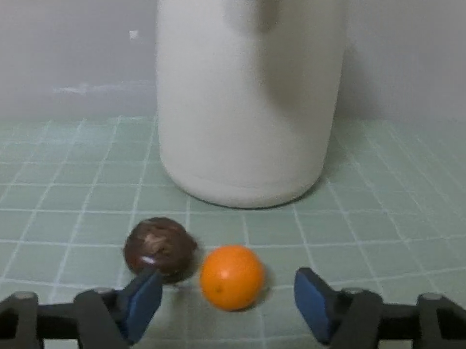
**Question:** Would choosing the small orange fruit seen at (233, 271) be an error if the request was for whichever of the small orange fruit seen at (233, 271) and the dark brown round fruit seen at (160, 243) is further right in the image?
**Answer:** No

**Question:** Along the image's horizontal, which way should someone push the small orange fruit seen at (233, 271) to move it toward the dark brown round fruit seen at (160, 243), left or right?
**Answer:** Left

